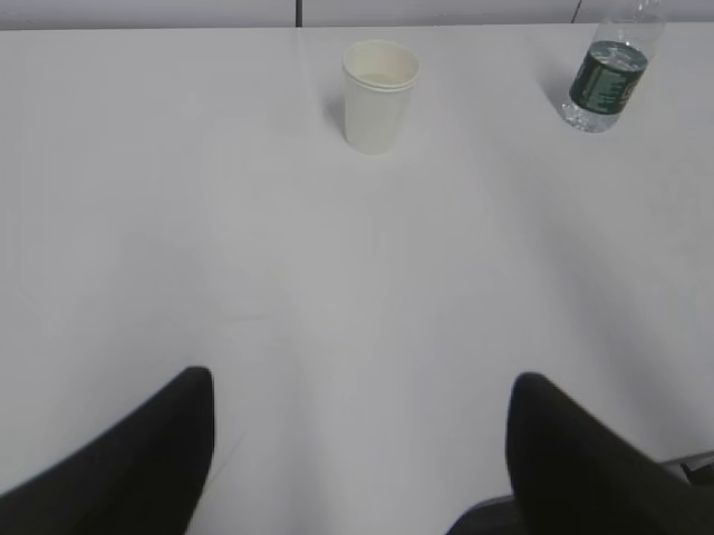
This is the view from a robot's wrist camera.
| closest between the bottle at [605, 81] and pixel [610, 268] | pixel [610, 268] |
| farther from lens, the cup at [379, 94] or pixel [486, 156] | pixel [486, 156] |
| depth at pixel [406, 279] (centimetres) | 43.9 |
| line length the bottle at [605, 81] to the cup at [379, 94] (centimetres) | 24.3 |
